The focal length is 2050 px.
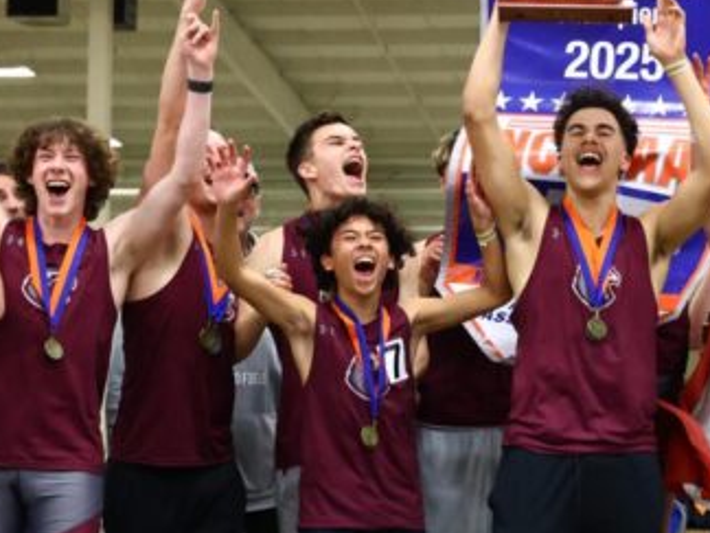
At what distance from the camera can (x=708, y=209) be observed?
4.81 m

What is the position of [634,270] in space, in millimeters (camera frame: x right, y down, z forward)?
(653, 10, 4763)

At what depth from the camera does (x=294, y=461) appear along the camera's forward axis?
5.28 meters

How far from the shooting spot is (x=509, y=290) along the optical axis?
4.92 m

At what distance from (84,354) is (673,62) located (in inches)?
60.2

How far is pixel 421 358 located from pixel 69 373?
0.95m

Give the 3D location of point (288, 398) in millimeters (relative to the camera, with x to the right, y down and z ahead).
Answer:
(-171, 337, 5271)

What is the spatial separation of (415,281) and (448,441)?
1.41ft

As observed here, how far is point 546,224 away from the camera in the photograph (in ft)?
15.8

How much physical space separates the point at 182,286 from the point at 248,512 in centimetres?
88

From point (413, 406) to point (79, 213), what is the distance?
928mm

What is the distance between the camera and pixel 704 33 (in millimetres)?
5405

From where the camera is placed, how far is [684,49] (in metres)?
5.01

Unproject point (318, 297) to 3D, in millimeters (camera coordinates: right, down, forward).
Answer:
(-89, 77, 5111)

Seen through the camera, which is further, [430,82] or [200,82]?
[430,82]

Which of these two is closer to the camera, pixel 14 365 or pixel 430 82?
pixel 14 365

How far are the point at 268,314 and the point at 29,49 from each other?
15.9m

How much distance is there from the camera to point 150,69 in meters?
20.9

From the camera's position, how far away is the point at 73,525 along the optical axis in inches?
186

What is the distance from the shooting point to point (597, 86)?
17.5 feet
